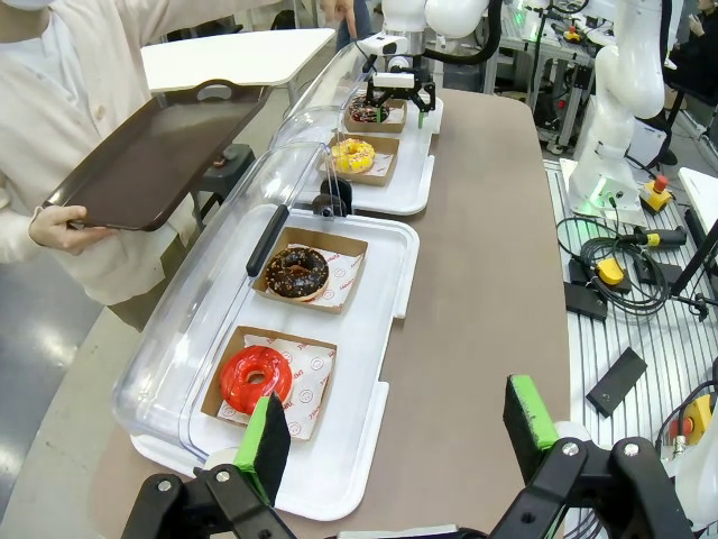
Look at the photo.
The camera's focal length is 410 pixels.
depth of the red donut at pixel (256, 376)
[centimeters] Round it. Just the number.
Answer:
48
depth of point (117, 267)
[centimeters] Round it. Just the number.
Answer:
64
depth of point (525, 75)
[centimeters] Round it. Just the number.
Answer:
270
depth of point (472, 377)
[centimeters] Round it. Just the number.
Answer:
50
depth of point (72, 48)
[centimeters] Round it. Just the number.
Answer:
42
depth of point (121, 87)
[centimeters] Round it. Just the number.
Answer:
53
